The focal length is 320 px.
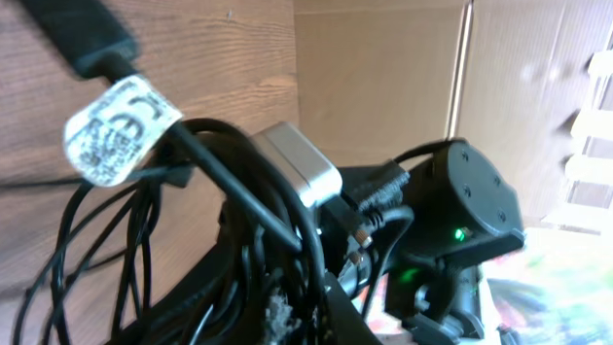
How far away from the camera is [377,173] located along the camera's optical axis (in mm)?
132

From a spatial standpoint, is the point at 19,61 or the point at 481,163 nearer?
the point at 481,163

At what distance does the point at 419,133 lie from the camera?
88.4 centimetres

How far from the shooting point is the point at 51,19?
3.24 inches

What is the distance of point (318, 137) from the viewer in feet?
3.18

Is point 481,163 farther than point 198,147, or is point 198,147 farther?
point 481,163

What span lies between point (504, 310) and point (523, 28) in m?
0.85

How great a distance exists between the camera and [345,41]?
846 millimetres

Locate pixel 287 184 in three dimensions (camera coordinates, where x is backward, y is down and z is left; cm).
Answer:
(-9.6, 0.4, 0.6)

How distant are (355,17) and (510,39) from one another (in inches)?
14.79

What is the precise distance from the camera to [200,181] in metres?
0.52

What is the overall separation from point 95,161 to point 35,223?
290 millimetres

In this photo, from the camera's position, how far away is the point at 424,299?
0.22 meters

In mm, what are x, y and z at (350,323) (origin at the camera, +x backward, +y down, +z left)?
(-62, 30, -9)

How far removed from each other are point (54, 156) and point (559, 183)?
1068 mm

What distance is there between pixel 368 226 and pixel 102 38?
0.10 meters

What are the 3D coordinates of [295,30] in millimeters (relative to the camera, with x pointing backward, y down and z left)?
(-873, -394, 31)

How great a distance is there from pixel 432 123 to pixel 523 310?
693 mm

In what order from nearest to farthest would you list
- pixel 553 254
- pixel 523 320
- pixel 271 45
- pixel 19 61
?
pixel 19 61, pixel 271 45, pixel 553 254, pixel 523 320

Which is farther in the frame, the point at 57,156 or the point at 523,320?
the point at 523,320

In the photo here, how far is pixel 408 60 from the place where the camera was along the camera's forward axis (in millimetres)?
820

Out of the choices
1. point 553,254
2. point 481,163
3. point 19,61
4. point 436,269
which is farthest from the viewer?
point 553,254

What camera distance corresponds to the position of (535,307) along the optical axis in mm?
992
